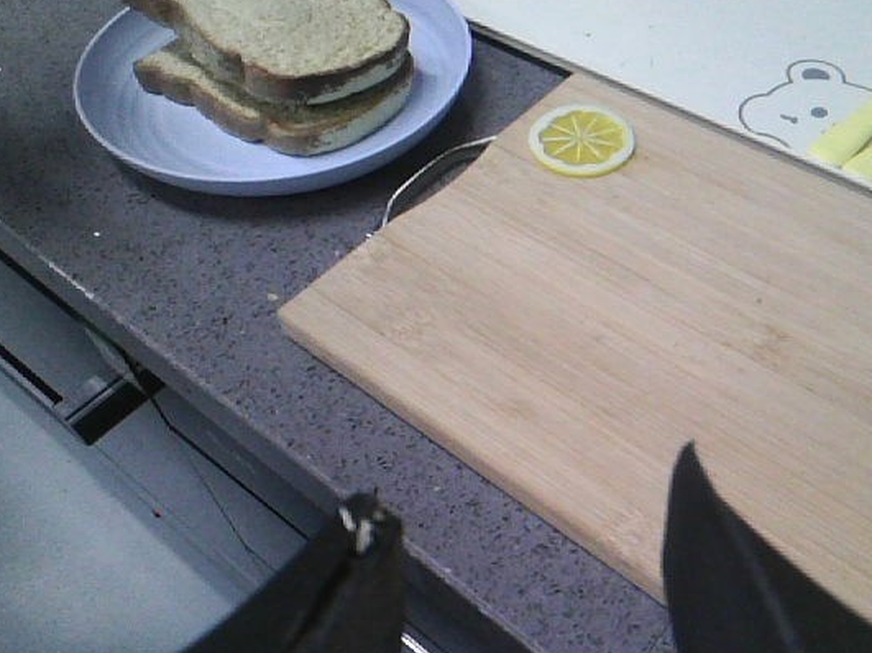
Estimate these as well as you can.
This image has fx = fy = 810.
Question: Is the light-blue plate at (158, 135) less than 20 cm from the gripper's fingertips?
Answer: No.

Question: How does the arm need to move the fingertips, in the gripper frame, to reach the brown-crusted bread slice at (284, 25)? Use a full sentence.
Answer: From the current fingertip position, the brown-crusted bread slice at (284, 25) is reached by moving 12.9 cm to the left, 6.9 cm up and 37.2 cm forward.

